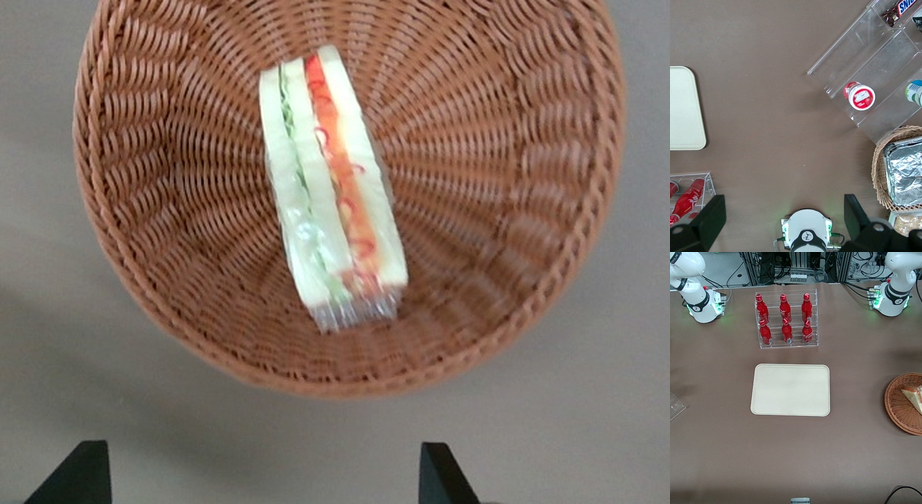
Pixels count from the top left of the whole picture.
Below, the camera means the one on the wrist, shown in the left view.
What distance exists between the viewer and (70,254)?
0.369 meters

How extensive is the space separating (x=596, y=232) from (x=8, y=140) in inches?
14.56

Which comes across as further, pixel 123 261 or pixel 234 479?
pixel 234 479

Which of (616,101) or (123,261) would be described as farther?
(123,261)

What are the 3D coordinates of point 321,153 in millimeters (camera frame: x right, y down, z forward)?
(-7, -47, 258)

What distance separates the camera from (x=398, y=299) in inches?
9.29

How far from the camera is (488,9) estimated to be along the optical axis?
297mm

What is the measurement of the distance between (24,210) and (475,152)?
1.000ft

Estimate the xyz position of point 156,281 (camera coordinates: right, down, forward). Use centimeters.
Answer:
(-10.9, 1.8, 31.8)

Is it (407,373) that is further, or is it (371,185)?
(407,373)

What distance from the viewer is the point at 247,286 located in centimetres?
35.7

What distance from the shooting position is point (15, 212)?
36.1 cm

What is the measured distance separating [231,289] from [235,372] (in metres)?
0.057

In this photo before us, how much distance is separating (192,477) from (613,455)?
13.16 inches

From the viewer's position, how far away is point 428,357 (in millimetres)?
329

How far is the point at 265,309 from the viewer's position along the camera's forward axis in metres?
0.358

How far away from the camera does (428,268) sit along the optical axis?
0.346m
